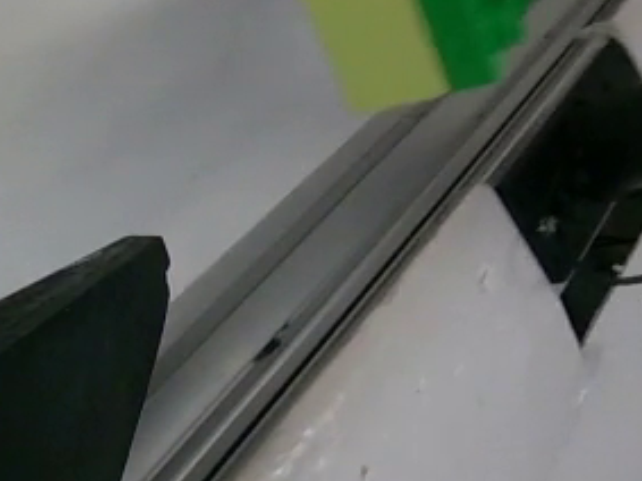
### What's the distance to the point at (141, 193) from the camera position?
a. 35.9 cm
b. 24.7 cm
a

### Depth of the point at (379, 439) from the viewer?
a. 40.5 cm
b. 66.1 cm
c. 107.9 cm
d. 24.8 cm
a

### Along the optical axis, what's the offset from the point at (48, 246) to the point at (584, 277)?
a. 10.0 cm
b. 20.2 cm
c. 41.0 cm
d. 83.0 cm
b

